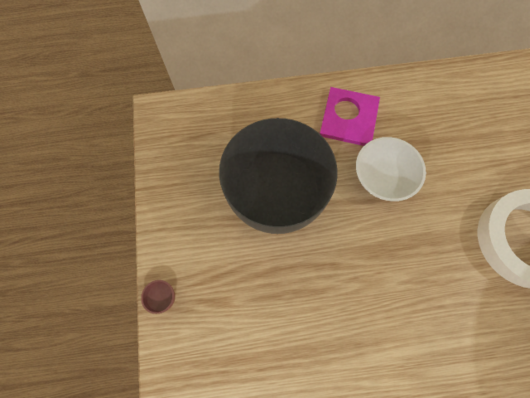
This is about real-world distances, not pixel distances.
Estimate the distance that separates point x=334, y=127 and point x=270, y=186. 0.113m
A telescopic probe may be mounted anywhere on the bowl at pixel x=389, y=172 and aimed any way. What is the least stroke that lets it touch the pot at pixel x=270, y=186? 0.035m
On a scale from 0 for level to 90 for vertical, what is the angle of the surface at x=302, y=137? 85°
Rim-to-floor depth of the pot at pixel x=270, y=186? 0.065m
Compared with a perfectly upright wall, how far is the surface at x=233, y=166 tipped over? 14°
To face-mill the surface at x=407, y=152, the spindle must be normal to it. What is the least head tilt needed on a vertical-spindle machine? 62°
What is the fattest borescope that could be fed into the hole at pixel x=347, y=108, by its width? 0.033m
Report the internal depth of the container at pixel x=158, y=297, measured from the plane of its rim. 0.011m
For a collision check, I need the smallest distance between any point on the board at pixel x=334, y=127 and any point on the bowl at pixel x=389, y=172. 0.009m
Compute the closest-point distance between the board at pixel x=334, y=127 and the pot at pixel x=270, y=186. 0.038m
